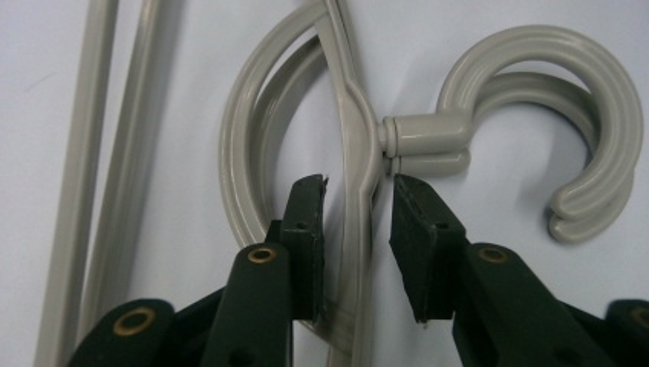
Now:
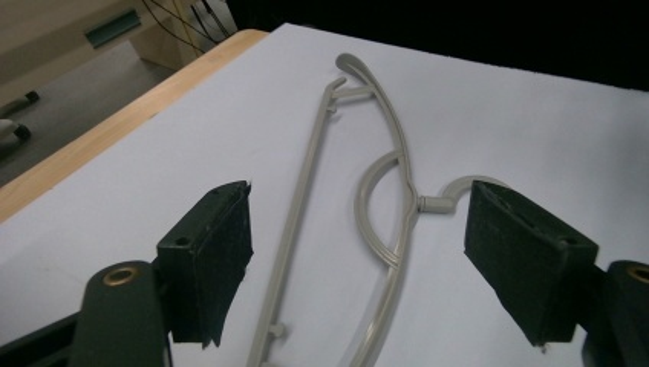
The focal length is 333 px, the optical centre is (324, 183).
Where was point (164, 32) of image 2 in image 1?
out of view
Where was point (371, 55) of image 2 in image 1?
out of view
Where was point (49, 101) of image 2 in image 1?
out of view
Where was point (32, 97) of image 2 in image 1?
out of view
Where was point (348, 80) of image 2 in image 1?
out of view
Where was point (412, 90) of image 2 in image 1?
out of view
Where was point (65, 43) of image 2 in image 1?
out of view
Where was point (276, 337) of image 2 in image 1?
out of view
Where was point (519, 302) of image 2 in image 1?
on the gripper
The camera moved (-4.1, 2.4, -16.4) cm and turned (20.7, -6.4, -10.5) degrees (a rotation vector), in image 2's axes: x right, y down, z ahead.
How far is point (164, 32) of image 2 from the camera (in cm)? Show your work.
In image 1: out of view, so can't triangulate
Depth by eye ≈ 152.9 cm
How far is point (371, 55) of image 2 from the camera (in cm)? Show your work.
In image 1: out of view, so can't triangulate
Depth by eye ≈ 43.7 cm
